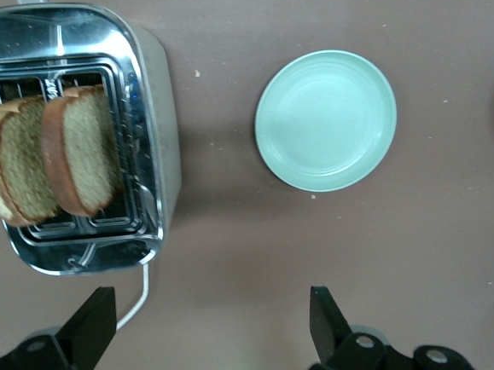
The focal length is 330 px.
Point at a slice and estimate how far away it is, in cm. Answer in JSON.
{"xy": [8, 164], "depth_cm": 25.5}
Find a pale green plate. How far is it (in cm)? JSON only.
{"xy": [326, 120], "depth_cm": 47.9}
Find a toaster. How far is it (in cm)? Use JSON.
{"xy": [33, 48], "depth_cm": 26.3}
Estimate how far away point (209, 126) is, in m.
0.477
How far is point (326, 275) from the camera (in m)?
0.561
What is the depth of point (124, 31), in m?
0.270
